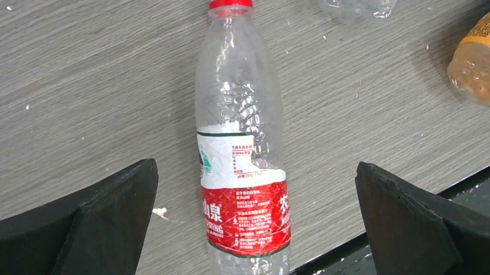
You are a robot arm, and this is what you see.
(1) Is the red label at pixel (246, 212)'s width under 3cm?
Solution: no
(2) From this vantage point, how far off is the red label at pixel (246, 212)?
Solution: about 22.4cm
